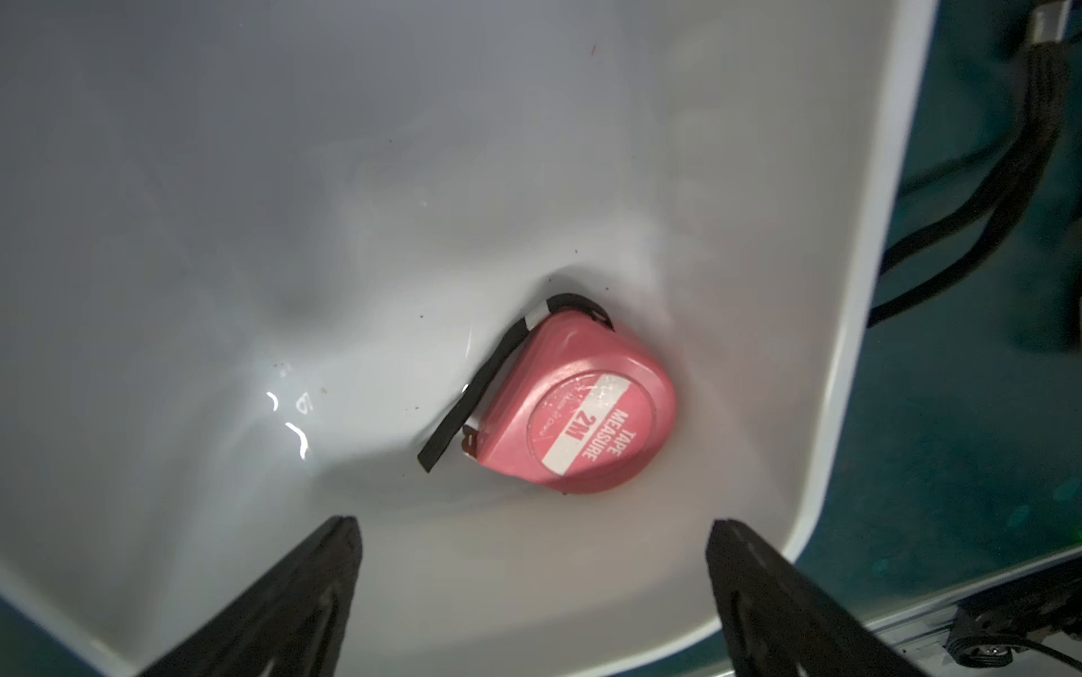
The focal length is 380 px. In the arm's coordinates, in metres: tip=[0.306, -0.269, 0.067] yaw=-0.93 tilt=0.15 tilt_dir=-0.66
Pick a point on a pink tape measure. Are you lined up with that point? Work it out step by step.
Pink tape measure: at (580, 417)
Going straight down, the gripper lands at: (521, 447)
Gap right in the image ≈ 0.019 m
Gap up in the image ≈ 0.011 m
Image right, in the arm's axes = (cos(yaw), sin(yaw)) = (cos(-0.93), sin(-0.93)) = (0.598, -0.802)
Image up, in the arm's axes = (-sin(yaw), cos(yaw)) = (0.802, 0.598)
Move = gap right * image right + gap up * image up = 0.019 * (0.598, -0.802) + 0.011 * (0.802, 0.598) = (0.020, -0.009) m
Target = tip + move = (0.306, -0.269) + (0.020, -0.009) = (0.326, -0.278) m
Length of the move = sqrt(0.020^2 + (-0.009)^2) = 0.022 m
Lined up (within 0.02 m)? 0.022 >= 0.02, so no
